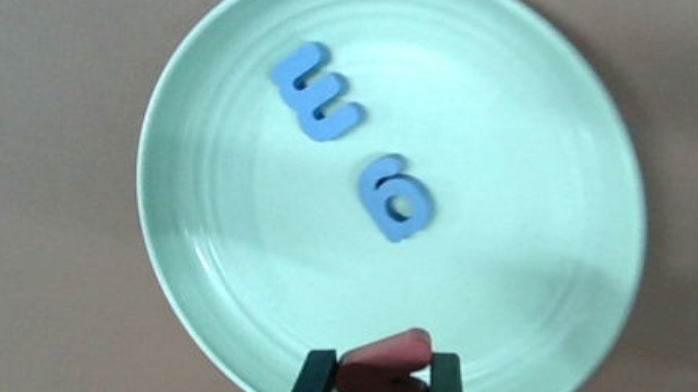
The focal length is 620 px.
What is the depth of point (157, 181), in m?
0.26
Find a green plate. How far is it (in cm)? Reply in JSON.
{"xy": [276, 265], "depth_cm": 27.6}
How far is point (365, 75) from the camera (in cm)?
24.5
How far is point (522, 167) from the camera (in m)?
0.24
